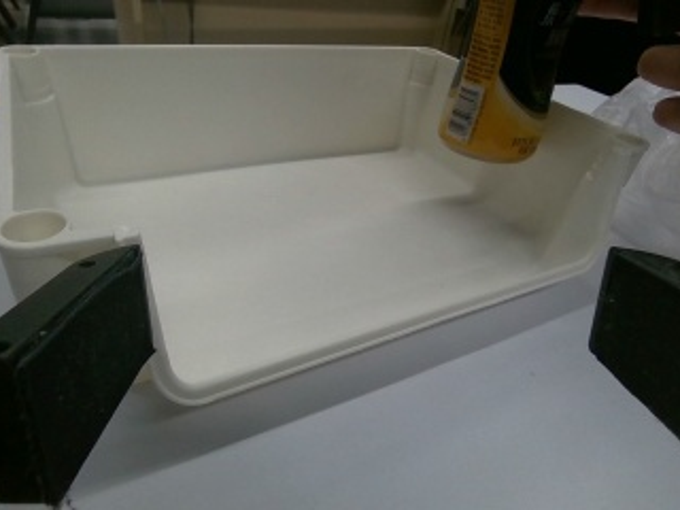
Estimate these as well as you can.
Estimate how far from the lens the spot at (x=445, y=217) is. Use centimetres. Roughly is fine. Answer in a sentence.
The camera sees the spot at (x=445, y=217) at a depth of 31 cm.
Does the spot at (x=572, y=111) fall at a range of less than 50 cm from the camera? Answer yes or no.
yes
Is the spot at (x=668, y=453) farther from the camera than the spot at (x=60, y=215), or is it the other way around? Answer in a sentence.
In this photo, of the spot at (x=668, y=453) and the spot at (x=60, y=215), the more distant one is the spot at (x=668, y=453).
How much distance separates the camera from the spot at (x=321, y=298) in centimetres? Roughly is fine. Answer in a sentence.
The distance between the lens and the spot at (x=321, y=298) is 24 cm.
Looking at this photo, what's the depth of the spot at (x=56, y=421) in centimetres? Roughly is fine. Answer in a sentence.
The spot at (x=56, y=421) is at a depth of 6 cm.
I need to know if the spot at (x=330, y=317) is closer than 40 cm to the camera. Answer yes or no.
yes
